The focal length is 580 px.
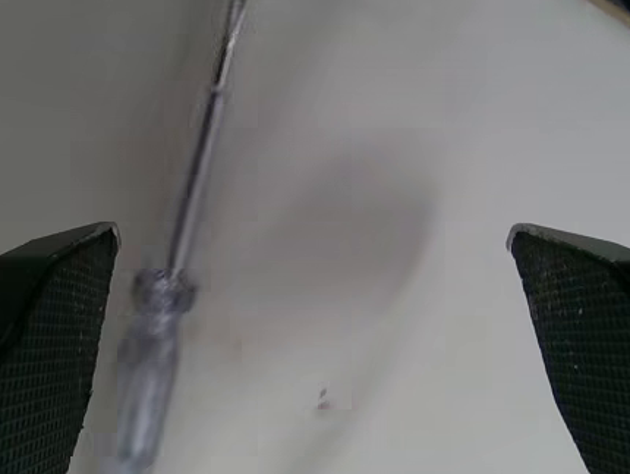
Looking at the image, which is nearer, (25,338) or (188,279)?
(25,338)

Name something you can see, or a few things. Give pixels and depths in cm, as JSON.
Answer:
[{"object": "screwdriver", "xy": [178, 286], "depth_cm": 11.4}]

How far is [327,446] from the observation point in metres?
0.13

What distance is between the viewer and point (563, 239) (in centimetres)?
9.1

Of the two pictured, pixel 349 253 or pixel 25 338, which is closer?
pixel 25 338

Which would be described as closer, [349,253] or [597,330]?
[597,330]

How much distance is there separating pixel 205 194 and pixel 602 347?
69 mm

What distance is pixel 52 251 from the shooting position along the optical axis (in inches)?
2.94

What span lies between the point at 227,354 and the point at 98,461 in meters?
0.04

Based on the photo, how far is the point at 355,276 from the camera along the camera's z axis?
0.400 ft

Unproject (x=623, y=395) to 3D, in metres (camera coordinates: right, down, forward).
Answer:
(0.038, 0.019, 0.076)

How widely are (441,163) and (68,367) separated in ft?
0.26

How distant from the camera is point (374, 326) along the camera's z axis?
0.415 feet

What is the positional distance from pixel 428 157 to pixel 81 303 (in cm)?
7.2

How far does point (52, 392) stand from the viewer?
7.0cm

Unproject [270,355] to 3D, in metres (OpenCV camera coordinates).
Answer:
(-0.010, 0.025, 0.124)

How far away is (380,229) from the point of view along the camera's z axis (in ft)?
0.39

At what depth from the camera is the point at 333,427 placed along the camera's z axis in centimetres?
13.3
